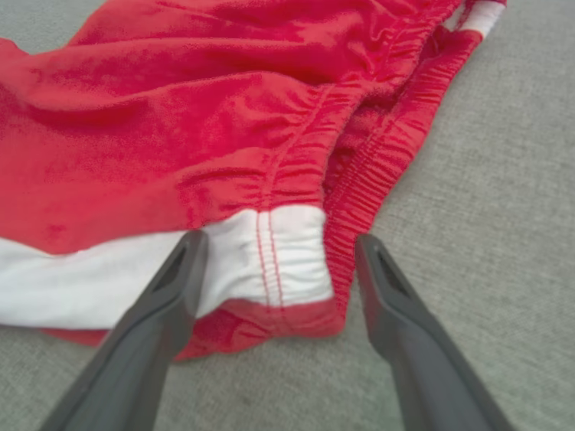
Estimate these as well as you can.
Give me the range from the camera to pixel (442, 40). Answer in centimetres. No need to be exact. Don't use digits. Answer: eighteen centimetres
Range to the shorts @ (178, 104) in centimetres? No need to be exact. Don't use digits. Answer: thirteen centimetres
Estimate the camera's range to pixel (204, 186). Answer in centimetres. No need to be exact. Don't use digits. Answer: eleven centimetres
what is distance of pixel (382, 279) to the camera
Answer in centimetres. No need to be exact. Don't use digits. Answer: nine centimetres
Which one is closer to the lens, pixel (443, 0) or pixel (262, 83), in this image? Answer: pixel (262, 83)
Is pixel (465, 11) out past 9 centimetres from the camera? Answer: yep
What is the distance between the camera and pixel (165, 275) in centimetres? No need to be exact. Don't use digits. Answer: nine centimetres
